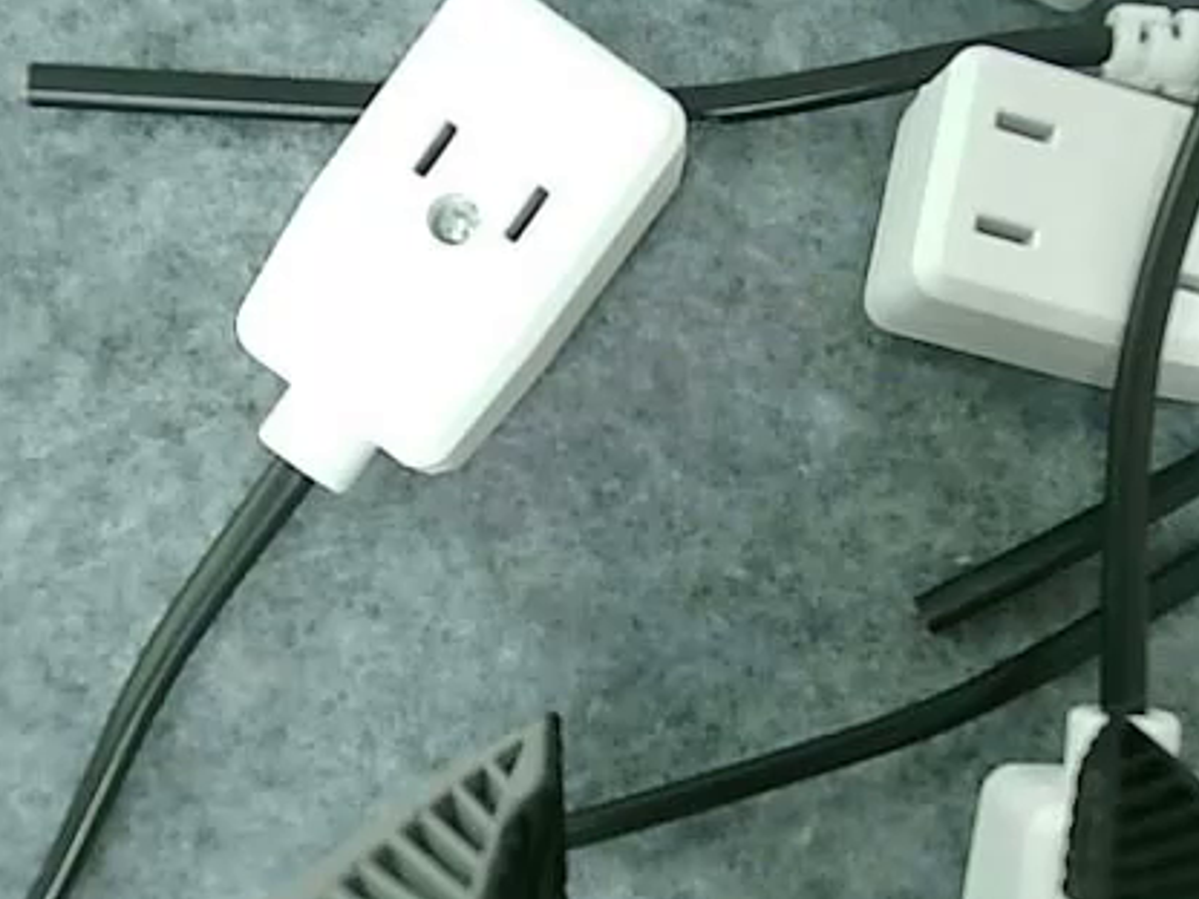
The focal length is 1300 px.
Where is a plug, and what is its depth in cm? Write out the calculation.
Position in the image: (511, 159)
Edge pixels: (290, 463), (597, 45)
Apparent span = √((597 - 290)² + (463 - 45)²) = 519 px
Real span ≈ 4.7 cm
Distance from the camera = focal length · real span / apparent span = 1300 · 4.7 / 519 = 11.8 cm
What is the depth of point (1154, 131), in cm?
12.5
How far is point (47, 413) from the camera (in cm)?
13.0
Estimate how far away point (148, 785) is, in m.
0.13
